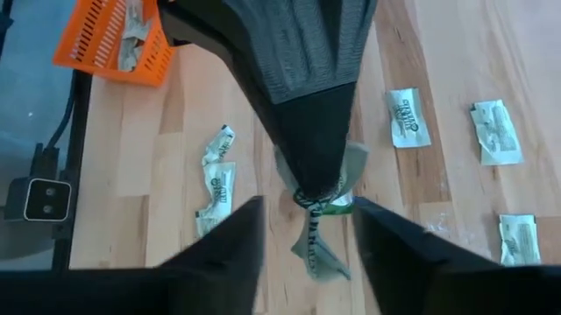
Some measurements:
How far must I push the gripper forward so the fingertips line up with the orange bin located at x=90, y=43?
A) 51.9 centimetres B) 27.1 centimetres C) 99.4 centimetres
B
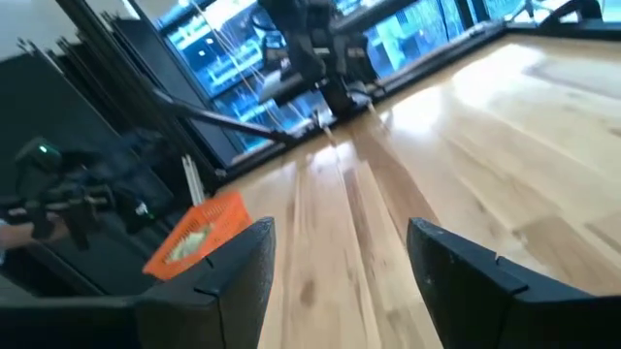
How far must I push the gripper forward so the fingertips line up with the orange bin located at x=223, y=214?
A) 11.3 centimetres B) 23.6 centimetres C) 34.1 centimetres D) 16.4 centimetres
C
